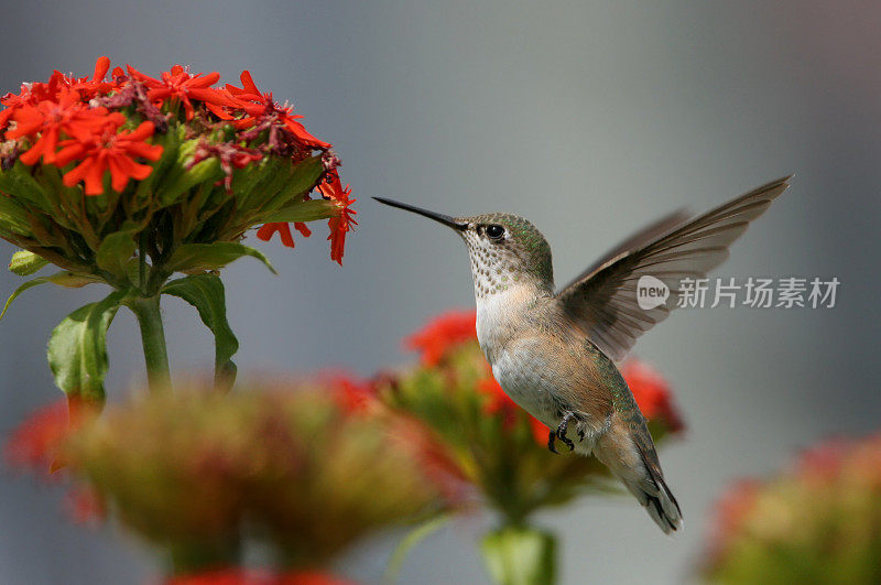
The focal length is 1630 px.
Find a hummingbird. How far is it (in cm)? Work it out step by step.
Position in the image: (589, 325)
Opposite edges: (569, 447), (616, 246)
Span in the image = √((616 − 569)² + (447 − 246)²) = 206 px
Actual span ≈ 3.9 cm
Depth = focal length × actual span ÷ span in the image = 1630 × 3.9 ÷ 206 = 30.9 cm
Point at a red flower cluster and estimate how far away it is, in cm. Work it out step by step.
Position in the image: (504, 405)
Opposite edges: (408, 337), (676, 410)
Span in the image = √((676 − 408)² + (410 − 337)²) = 278 px
Actual span ≈ 5.5 cm
Depth = focal length × actual span ÷ span in the image = 1630 × 5.5 ÷ 278 = 32.2 cm
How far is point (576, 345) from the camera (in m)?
0.316
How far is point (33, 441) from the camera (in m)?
0.267
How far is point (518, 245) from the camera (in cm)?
31.8
